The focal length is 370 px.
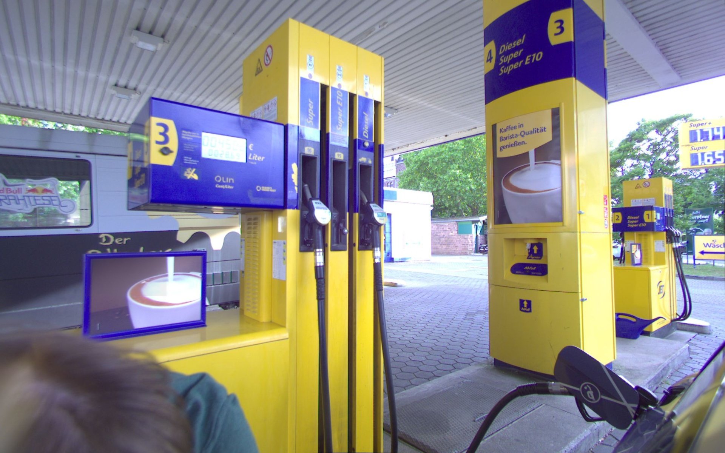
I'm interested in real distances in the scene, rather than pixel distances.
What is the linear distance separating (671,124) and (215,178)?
29036mm

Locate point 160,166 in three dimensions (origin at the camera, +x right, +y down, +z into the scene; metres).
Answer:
(-0.69, -0.19, 1.31)

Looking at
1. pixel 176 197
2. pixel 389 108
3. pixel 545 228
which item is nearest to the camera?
pixel 176 197

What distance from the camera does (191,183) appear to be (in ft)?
3.85

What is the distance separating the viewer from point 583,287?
12.0 m

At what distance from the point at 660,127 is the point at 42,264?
93.8 feet

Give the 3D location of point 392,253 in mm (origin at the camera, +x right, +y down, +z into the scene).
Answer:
(2197, 1873, 23531)

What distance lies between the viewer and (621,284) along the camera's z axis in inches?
209

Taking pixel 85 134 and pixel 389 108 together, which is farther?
pixel 85 134

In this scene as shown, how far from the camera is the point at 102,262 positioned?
14.5 feet

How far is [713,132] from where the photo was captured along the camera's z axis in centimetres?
1621

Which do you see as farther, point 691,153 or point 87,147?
point 691,153

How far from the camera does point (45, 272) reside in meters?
4.10

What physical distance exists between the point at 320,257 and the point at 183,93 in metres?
18.9

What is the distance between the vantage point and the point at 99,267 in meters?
4.40

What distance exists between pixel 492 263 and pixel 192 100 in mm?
3315

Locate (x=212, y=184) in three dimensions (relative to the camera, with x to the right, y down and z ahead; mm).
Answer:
(-476, -121, 1231)

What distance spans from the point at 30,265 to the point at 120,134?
68.8 inches

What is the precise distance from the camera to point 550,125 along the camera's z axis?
3377mm

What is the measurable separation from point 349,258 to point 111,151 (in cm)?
678

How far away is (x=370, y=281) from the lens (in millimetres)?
10956

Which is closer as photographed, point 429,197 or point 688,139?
point 688,139

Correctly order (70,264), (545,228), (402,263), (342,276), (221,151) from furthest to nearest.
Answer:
1. (402,263)
2. (342,276)
3. (70,264)
4. (545,228)
5. (221,151)
